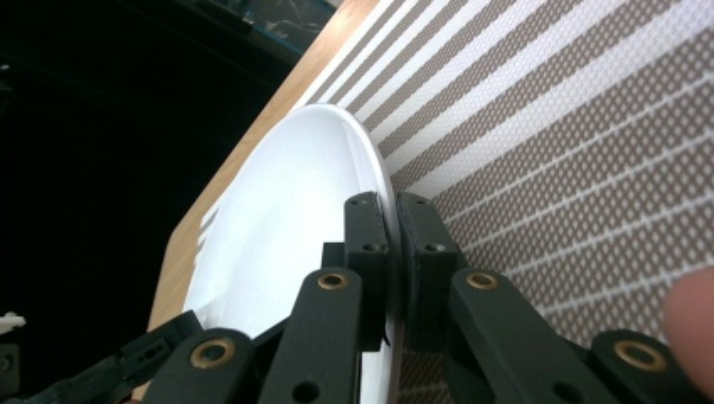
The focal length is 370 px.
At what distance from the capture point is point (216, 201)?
1.315 ft

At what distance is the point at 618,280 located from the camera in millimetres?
84

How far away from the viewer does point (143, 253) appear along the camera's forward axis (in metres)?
1.194

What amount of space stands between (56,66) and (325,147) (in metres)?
1.283

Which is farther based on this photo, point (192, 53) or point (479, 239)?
point (192, 53)

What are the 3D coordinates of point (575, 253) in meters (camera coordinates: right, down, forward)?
(0.056, 0.013, 0.093)

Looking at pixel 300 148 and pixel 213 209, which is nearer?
pixel 300 148

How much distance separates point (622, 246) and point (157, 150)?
1.435 m

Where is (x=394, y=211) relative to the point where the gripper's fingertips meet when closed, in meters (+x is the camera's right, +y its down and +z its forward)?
(0.001, -0.004, -0.015)

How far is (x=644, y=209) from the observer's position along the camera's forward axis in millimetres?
84

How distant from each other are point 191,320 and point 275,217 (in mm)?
78

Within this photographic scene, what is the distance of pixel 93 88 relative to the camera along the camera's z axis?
112.1cm

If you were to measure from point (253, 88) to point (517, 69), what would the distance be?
126.8 cm

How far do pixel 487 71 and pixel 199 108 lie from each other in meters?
1.297

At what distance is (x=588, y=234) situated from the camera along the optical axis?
9.2cm

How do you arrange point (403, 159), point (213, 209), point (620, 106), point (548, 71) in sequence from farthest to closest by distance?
point (213, 209) → point (403, 159) → point (548, 71) → point (620, 106)

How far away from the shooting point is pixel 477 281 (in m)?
0.071

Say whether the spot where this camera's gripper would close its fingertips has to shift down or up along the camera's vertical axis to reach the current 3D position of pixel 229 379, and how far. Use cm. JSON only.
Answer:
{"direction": "down", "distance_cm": 1.8}

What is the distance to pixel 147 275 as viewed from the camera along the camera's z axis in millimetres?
1183

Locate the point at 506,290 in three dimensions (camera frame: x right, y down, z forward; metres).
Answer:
(0.027, 0.016, 0.066)

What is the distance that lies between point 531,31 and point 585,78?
3.1 centimetres

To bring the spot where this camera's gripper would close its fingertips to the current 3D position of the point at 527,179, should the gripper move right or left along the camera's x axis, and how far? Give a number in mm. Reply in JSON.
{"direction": "right", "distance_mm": 43}

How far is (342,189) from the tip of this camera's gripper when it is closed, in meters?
0.064

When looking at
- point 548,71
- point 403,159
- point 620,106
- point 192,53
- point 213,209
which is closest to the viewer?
point 620,106

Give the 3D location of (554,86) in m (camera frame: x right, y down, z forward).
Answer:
(0.061, -0.035, 0.112)

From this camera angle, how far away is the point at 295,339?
0.055 meters
